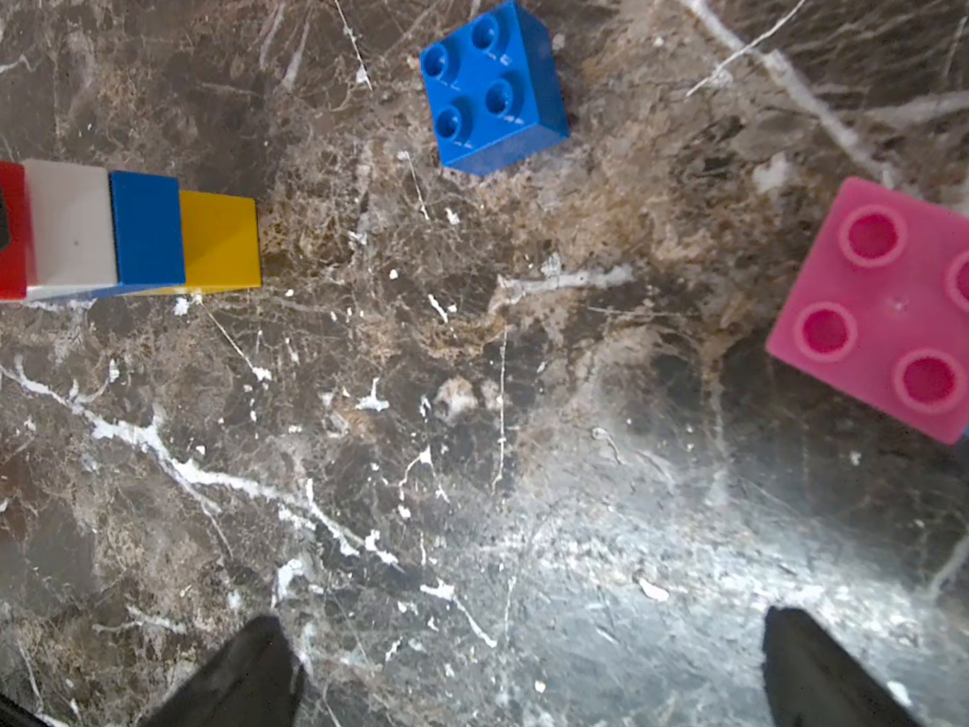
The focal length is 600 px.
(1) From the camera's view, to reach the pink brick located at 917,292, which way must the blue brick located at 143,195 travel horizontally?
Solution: right
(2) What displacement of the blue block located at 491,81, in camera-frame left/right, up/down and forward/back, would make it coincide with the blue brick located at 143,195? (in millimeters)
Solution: 106 mm left, 22 mm down, 28 mm forward
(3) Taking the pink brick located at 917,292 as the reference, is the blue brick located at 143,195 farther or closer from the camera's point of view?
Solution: farther
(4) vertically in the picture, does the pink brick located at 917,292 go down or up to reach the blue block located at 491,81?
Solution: up
